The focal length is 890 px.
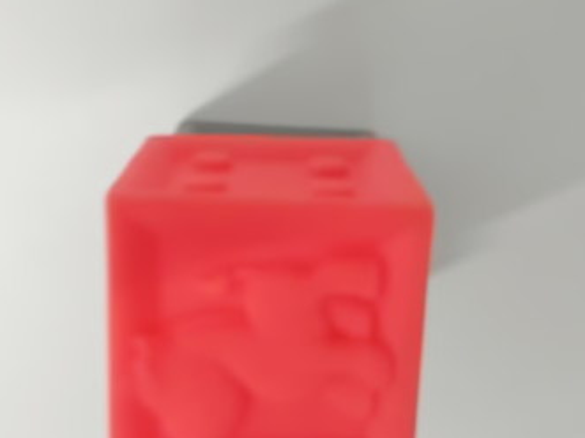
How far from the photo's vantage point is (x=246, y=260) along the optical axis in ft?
0.502

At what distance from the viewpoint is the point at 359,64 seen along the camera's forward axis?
249 millimetres

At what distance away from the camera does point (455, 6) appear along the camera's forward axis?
0.805 feet

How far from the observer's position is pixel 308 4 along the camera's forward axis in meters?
0.244

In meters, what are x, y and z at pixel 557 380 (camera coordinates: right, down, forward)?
(0.081, 0.049, 0.274)

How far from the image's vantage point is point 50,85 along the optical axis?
0.816ft

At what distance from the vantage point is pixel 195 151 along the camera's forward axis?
202 millimetres

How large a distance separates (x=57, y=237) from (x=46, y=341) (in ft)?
0.109

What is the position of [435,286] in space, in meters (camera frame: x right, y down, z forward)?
(0.042, 0.020, 0.266)

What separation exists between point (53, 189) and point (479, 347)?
134mm

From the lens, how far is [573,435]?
279mm

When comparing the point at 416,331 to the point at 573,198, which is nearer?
the point at 416,331

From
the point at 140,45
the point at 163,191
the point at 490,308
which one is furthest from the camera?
the point at 490,308

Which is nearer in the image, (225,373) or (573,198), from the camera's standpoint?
(225,373)

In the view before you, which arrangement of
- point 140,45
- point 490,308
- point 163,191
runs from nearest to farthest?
point 163,191 → point 140,45 → point 490,308

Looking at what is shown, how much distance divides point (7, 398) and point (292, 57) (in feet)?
0.443

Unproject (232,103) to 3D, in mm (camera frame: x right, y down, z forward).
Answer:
(-17, -32, 251)

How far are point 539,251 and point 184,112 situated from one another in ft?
0.362

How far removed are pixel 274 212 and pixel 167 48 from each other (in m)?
0.111

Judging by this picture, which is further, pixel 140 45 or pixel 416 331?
pixel 140 45

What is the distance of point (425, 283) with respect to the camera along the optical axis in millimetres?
154

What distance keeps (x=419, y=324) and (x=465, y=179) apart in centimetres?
10.9

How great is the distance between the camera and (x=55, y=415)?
0.900 feet
